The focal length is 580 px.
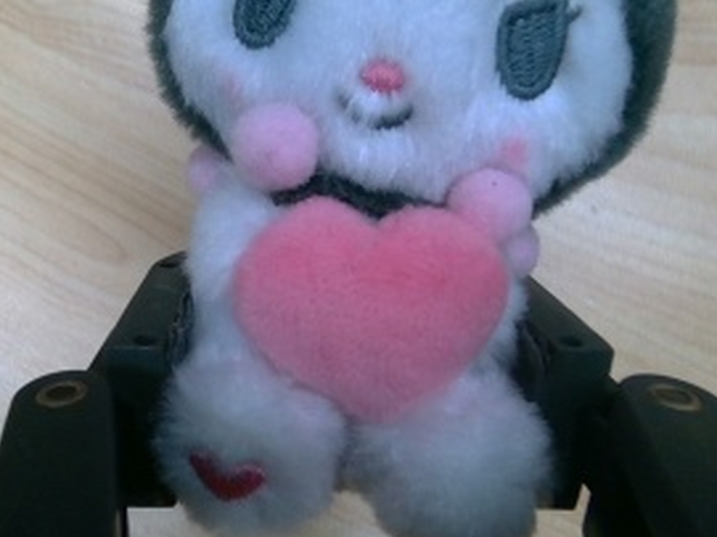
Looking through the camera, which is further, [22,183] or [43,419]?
[22,183]

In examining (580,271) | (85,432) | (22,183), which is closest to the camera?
(85,432)

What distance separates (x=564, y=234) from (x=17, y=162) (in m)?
0.17

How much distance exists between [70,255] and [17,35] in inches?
2.68

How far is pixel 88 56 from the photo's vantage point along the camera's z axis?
163mm

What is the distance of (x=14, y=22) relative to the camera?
160 mm

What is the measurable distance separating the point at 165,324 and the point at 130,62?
117 mm

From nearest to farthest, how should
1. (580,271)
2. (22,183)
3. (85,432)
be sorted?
(85,432), (22,183), (580,271)

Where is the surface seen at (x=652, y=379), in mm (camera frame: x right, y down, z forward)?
(37, 14, 79)

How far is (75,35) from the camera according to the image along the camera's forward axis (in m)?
0.16

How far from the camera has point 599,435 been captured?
7.8cm

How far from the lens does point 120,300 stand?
0.16m

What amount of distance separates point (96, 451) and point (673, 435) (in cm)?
6.3

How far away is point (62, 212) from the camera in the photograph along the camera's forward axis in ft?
0.52

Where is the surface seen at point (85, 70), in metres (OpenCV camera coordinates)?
(-0.081, -0.059, 0.162)

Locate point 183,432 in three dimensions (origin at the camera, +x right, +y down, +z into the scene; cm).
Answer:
(-2.3, 2.2, 7.3)

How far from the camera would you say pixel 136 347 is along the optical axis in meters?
0.07

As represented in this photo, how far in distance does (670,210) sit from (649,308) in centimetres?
3.1

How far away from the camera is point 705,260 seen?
0.621ft

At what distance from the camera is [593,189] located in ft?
0.61

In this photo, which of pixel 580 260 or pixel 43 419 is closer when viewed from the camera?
pixel 43 419
